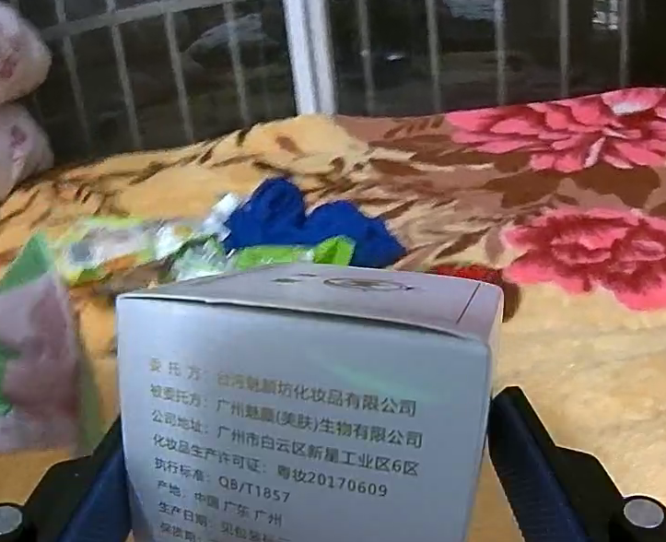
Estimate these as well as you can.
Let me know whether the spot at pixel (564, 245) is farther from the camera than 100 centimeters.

No

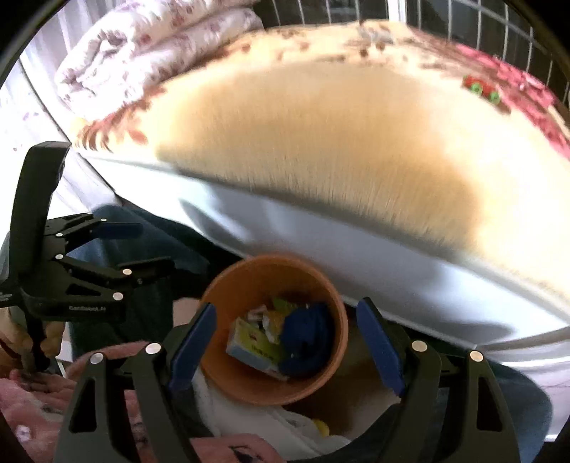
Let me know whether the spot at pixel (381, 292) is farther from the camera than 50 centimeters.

No

